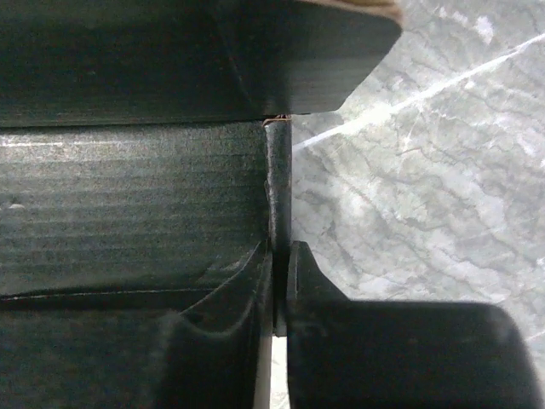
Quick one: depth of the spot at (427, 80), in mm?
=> 129 mm.
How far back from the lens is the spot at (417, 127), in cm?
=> 13.5 cm.
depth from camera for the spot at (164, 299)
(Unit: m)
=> 0.161 m.
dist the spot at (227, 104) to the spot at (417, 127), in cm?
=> 7.2 cm.
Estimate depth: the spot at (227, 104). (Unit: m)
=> 0.109 m.
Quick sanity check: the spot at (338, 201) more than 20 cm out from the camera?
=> No.
